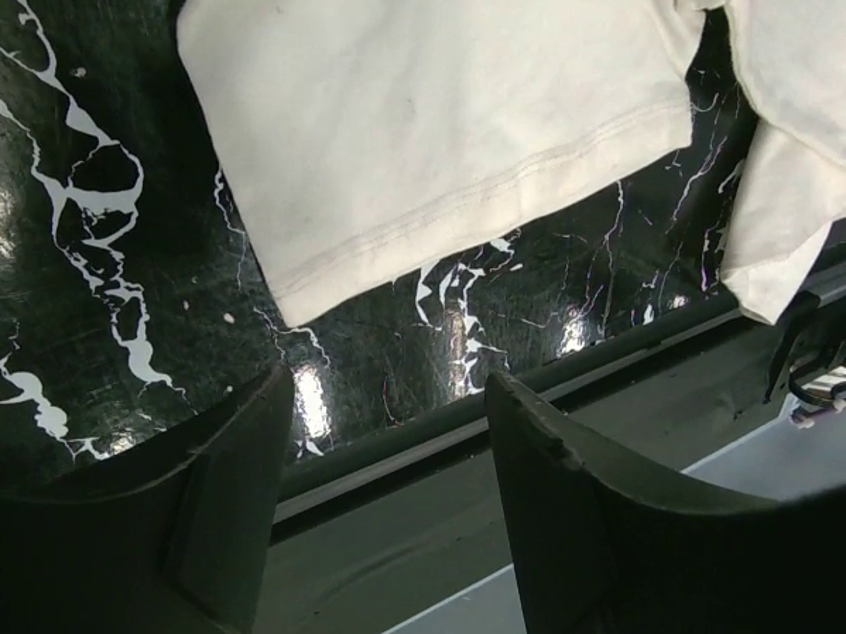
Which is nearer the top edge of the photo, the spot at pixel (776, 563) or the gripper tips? the gripper tips
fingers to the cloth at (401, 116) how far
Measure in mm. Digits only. 87
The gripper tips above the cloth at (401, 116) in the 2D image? no
